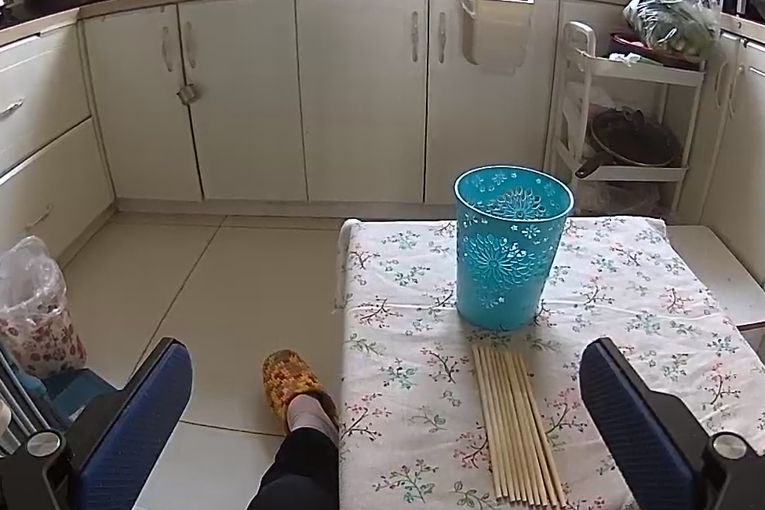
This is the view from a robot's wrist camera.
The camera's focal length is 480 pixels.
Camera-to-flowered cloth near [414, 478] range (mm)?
373 millimetres
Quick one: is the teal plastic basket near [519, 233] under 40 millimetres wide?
no
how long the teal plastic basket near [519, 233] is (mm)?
195 millimetres
